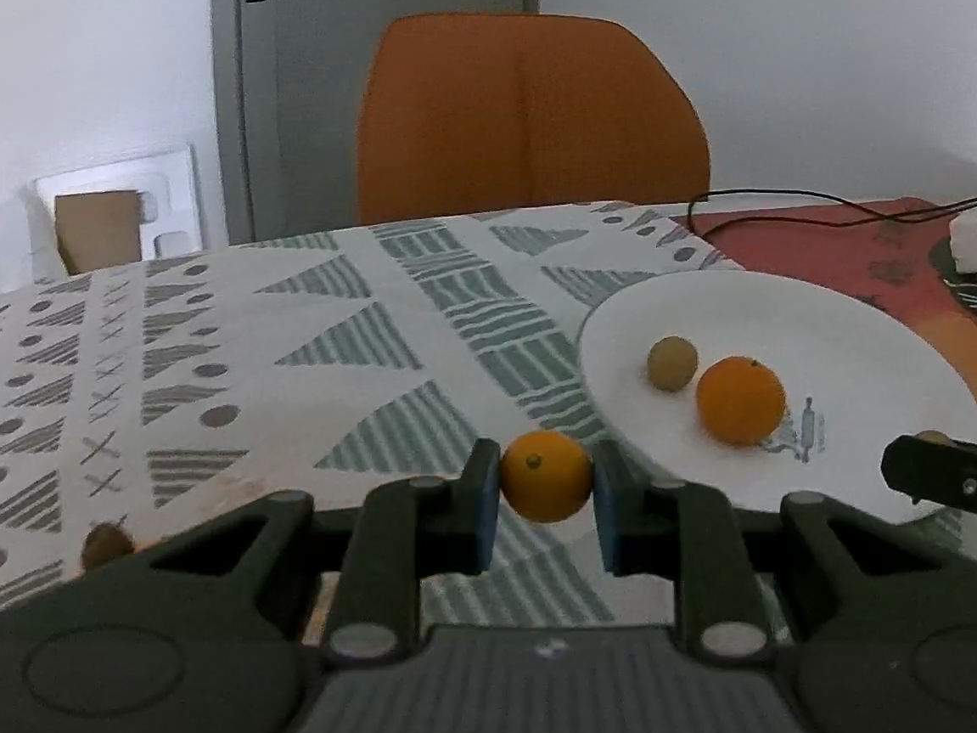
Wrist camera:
Prompt: From the camera's view, does putting your hand on the left side of the brown-green round fruit at (673, 363) and pushing move the brown-green round fruit at (673, 363) toward the brown fruit at (103, 544)?
(A) yes (B) no
Response: B

Prompt: Reading the image from its right edge, does the brown fruit at (103, 544) come later than the brown-green round fruit at (673, 363)?
(A) yes (B) no
Response: A

Prompt: With columns numbered from the left edge, is the column shift that would bring the white plate at (879, 334) to the centre negative or positive?
(A) positive (B) negative
Response: B

Prompt: Which way should the white plate at (879, 334) slide to get farther from the centre of the photo, left or right?
(A) right (B) left
Response: A

Prompt: Were the two exactly the same model, which would appear bigger in this gripper's view, the brown-green round fruit at (673, 363) or the brown fruit at (103, 544)?
(A) the brown fruit (B) the brown-green round fruit
Response: A

